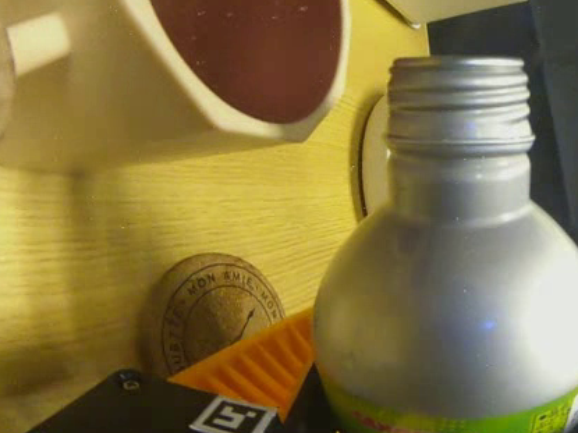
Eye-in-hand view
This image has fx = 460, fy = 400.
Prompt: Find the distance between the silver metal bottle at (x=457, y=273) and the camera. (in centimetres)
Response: ~8 cm

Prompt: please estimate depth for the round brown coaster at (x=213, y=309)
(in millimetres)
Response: ~185 mm

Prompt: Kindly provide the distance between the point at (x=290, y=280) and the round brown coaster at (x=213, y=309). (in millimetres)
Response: ~58 mm

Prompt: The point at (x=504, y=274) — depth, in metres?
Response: ~0.08 m

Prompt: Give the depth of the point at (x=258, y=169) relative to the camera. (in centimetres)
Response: ~23 cm

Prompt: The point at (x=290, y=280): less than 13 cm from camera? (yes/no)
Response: no

